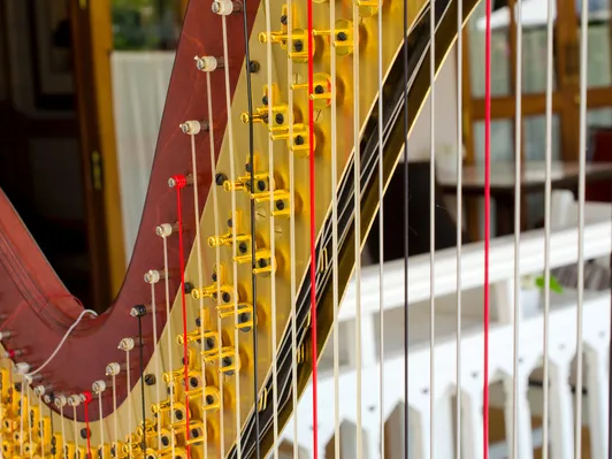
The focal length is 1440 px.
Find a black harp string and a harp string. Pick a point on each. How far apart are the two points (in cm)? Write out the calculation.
Black harp string: pixel (143, 381), depth ~ 96.2 cm
Harp string: pixel (234, 231), depth ~ 84.9 cm
Gap across the image ~ 11.8 cm
Depth gap = 96.2 - 84.9 = 11.3 cm
Distance = sqrt(gap across the image**2 + depth gap**2) = sqrt(11.8**2 + 11.3**2) = 16.3 cm
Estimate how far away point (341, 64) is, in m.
0.767
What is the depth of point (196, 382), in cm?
91.9
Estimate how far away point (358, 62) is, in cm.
74.7
